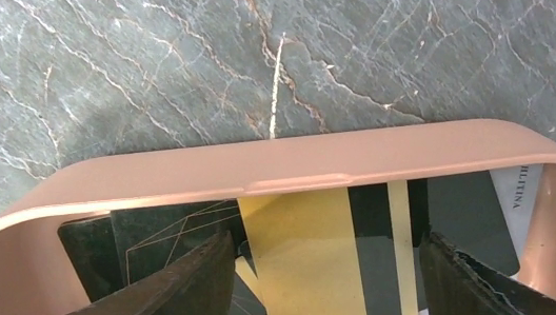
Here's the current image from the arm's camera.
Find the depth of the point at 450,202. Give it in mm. 146 mm
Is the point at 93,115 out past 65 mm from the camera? Yes
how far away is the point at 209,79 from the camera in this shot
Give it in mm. 143 mm
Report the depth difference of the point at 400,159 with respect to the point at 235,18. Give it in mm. -23 mm
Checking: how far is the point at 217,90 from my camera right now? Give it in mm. 144 mm
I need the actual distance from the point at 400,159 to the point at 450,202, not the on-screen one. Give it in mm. 43 mm
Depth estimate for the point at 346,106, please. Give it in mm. 146 mm
